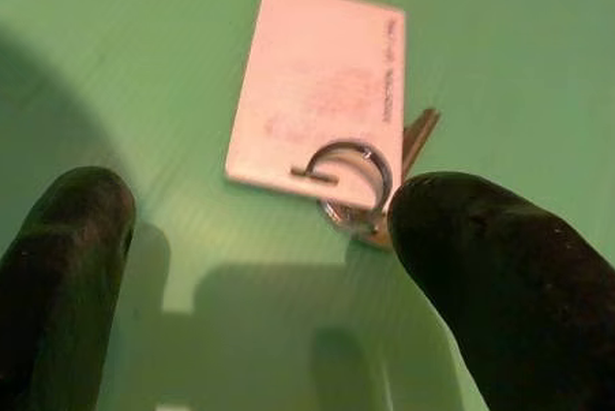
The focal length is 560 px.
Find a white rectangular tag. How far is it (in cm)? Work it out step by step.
Position in the image: (323, 101)
Endpoints: (244, 78), (403, 112)
Apparent size = sqrt((403 - 244)^2 + (112 - 78)^2) = 163 px
True size ≈ 4.9 cm
Distance = focal length * true size / apparent size = 560 * 4.9 / 163 = 16.8 cm
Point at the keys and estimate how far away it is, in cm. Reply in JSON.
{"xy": [378, 182], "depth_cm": 15.1}
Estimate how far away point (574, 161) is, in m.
0.17
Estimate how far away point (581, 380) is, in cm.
6.1
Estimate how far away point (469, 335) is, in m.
0.09
